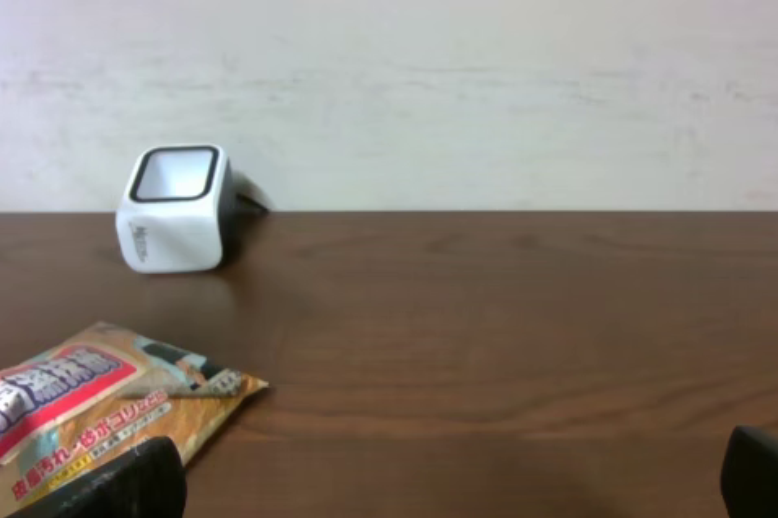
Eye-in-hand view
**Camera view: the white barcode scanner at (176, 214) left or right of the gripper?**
Left, as far as I can tell.

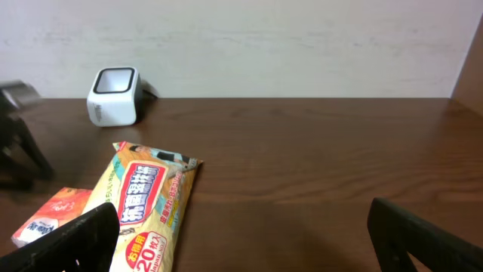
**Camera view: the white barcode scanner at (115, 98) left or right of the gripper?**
Left, as far as I can tell.

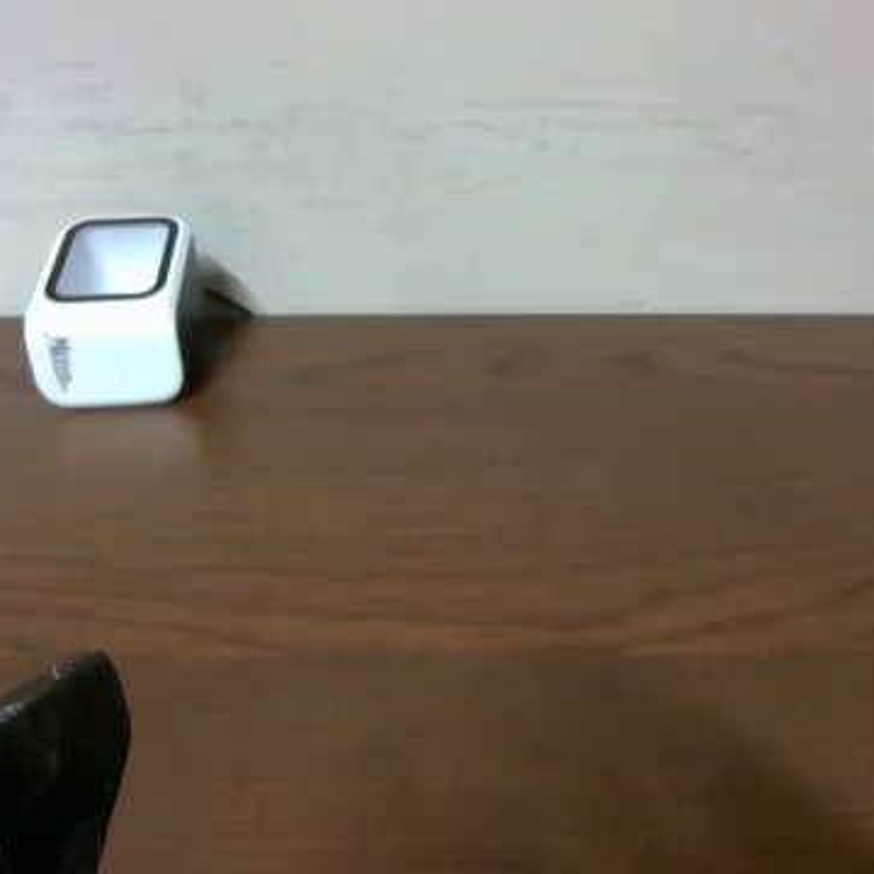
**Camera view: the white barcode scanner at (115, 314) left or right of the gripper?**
Left, as far as I can tell.

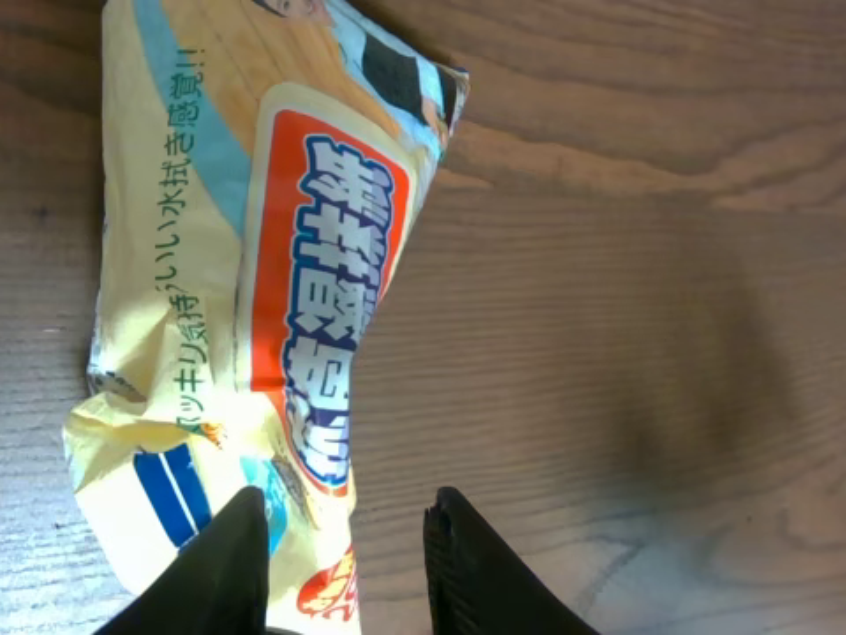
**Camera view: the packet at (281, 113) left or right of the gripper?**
Left, as far as I can tell.

